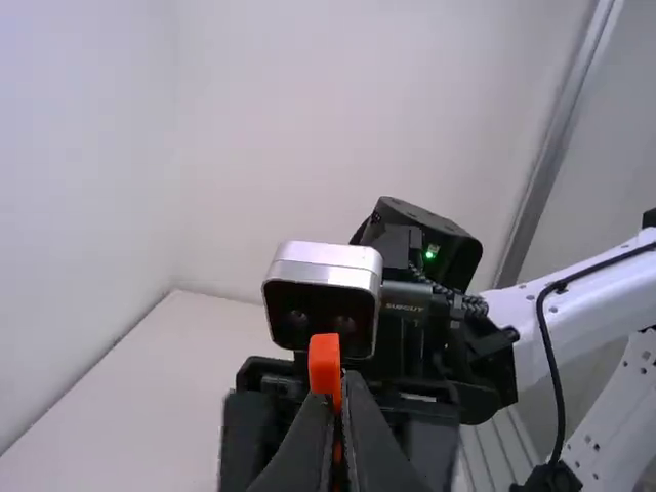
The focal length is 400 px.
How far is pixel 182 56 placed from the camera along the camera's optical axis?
33.03 inches

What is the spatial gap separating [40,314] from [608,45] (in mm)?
1067

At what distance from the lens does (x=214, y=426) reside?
64.7cm

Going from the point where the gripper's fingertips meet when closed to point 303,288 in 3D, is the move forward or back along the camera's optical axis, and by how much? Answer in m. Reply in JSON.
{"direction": "forward", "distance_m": 0.044}

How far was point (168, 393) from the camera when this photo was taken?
2.283 feet

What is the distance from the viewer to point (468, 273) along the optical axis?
256 mm

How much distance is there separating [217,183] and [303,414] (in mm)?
915

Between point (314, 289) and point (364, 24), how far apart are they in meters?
0.805

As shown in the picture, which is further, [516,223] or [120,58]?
[516,223]

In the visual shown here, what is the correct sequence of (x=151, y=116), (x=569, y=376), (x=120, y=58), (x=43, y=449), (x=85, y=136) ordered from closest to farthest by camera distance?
(x=43, y=449) → (x=85, y=136) → (x=120, y=58) → (x=151, y=116) → (x=569, y=376)

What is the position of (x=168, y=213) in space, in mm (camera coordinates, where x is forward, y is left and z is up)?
(936, 395, 85)

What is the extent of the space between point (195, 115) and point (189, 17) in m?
0.191

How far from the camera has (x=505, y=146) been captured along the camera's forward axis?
2.780 ft

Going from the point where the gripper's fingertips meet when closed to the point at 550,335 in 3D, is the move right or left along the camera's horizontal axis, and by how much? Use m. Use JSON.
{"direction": "right", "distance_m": 0.154}

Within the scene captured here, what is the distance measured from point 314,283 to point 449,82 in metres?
0.802

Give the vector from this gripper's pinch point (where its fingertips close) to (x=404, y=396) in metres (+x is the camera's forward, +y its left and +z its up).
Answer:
(0.084, -0.030, -0.031)

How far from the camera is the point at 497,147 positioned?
849 millimetres

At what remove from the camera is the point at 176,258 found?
3.289 feet

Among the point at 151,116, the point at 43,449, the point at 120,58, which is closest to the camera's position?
the point at 43,449

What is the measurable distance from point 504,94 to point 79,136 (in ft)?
2.563

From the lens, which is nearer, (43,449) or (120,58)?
(43,449)

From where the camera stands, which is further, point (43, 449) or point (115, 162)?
point (115, 162)

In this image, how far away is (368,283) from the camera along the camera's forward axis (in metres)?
0.137

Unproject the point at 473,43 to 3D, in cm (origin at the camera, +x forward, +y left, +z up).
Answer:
(78.8, -27.0, 41.0)

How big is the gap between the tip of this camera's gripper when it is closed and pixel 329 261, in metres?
0.058

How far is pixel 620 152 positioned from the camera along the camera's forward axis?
31.48 inches

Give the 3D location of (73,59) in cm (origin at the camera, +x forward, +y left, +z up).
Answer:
(57.1, 38.0, 27.4)
